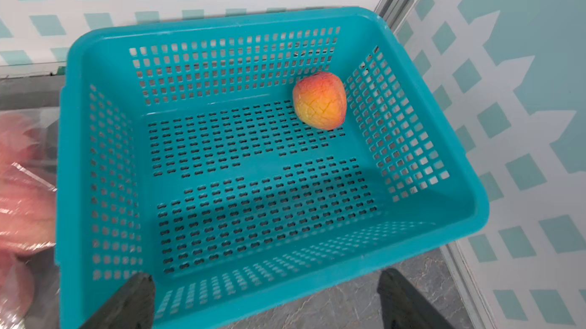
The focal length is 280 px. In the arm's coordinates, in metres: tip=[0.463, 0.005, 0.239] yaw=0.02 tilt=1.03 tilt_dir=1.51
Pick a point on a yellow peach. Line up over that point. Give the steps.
Yellow peach: pixel (319, 96)
Going straight down, the gripper lands at: (242, 311)
Gap right in the image ≈ 0.085 m
Gap up in the image ≈ 0.211 m
Image right, in the arm's axes = (cos(yaw), sin(yaw)) = (cos(0.02), sin(0.02)) = (1.000, 0.020)
Image up, in the arm's axes = (-sin(yaw), cos(yaw)) = (-0.020, 1.000)
Move = gap right * image right + gap up * image up = 0.085 * (1.000, 0.020) + 0.211 * (-0.020, 1.000) = (0.081, 0.213) m
New position = tip + move = (0.463, 0.005) + (0.081, 0.213) = (0.544, 0.218) m
Distance to move = sqrt(0.081^2 + 0.213^2) = 0.228 m
Lined up already (within 0.02 m)? 0.228 >= 0.02, so no
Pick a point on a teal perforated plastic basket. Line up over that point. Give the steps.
Teal perforated plastic basket: pixel (252, 207)
Going straight down, the gripper lands at: (242, 311)
Gap right in the image ≈ 0.013 m
Gap up in the image ≈ 0.102 m
Image right, in the arm's axes = (cos(yaw), sin(yaw)) = (cos(0.02), sin(0.02)) = (1.000, 0.020)
Image up, in the arm's axes = (-sin(yaw), cos(yaw)) = (-0.020, 1.000)
Move = gap right * image right + gap up * image up = 0.013 * (1.000, 0.020) + 0.102 * (-0.020, 1.000) = (0.011, 0.102) m
New position = tip + move = (0.463, 0.005) + (0.011, 0.102) = (0.474, 0.107) m
Distance to move = sqrt(0.011^2 + 0.102^2) = 0.103 m
Lined up already (within 0.02 m)? 0.103 >= 0.02, so no
